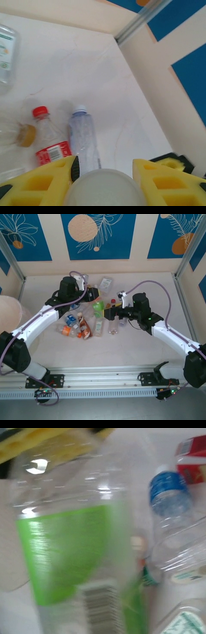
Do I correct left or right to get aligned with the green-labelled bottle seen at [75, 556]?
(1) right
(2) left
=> (2)
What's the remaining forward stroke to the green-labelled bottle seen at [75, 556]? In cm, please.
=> 1.9 cm
